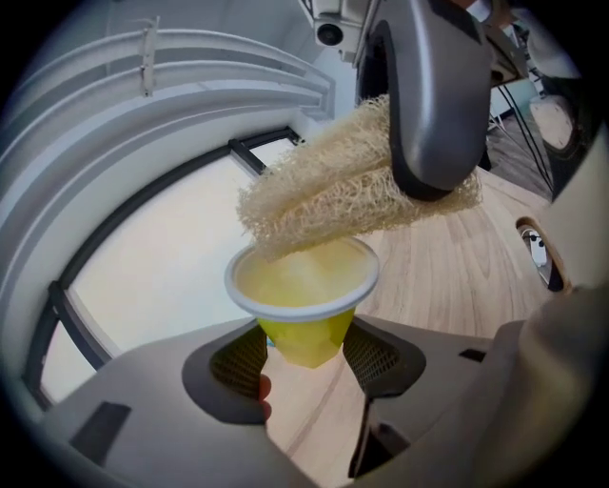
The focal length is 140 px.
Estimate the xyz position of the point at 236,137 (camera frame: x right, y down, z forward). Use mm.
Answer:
(-598, -964, 1033)

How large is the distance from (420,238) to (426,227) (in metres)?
0.033

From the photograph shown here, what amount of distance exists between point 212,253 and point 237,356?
0.893m

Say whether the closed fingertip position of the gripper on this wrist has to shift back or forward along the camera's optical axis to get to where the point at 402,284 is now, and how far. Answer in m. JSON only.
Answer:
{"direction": "forward", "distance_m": 0.102}

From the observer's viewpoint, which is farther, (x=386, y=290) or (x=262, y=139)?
(x=262, y=139)

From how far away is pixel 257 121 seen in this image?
3.446ft

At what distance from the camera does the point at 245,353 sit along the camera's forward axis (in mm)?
72

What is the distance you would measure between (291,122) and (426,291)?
2106mm

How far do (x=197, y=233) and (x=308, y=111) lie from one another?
197.6cm

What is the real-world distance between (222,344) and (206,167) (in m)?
1.303

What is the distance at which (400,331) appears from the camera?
0.067m

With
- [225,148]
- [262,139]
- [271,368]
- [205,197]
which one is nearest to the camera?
[271,368]

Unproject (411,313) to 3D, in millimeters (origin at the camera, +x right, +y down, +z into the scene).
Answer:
(153, 95, 167)

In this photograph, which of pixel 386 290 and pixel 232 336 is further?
pixel 386 290

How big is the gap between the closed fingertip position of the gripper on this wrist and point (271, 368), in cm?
32.2

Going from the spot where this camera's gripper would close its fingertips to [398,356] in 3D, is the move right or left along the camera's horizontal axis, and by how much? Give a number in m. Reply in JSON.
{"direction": "right", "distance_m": 0.034}

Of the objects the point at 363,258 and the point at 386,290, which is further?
the point at 386,290

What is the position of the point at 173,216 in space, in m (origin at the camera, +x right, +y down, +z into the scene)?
(-0.809, -0.184, 0.708)

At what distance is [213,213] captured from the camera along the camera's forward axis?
34.12 inches

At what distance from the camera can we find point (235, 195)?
996mm

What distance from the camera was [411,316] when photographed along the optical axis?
162 mm

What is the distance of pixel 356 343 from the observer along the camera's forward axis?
0.084 meters

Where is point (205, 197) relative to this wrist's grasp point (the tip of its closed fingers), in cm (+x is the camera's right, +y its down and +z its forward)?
(-69.2, -39.1, 74.9)

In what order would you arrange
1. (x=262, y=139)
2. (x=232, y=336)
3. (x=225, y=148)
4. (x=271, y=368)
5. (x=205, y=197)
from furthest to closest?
1. (x=262, y=139)
2. (x=225, y=148)
3. (x=205, y=197)
4. (x=271, y=368)
5. (x=232, y=336)

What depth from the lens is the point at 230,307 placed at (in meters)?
0.752

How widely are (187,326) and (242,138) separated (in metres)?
1.527

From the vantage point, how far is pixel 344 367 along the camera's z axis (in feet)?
0.591
